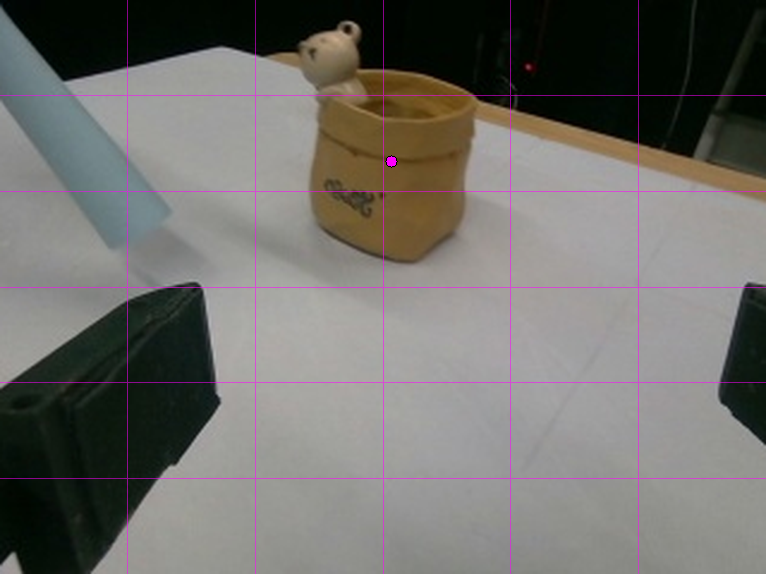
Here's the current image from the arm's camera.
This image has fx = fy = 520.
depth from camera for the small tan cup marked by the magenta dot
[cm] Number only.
23.8
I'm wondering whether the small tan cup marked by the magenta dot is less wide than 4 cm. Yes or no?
No.
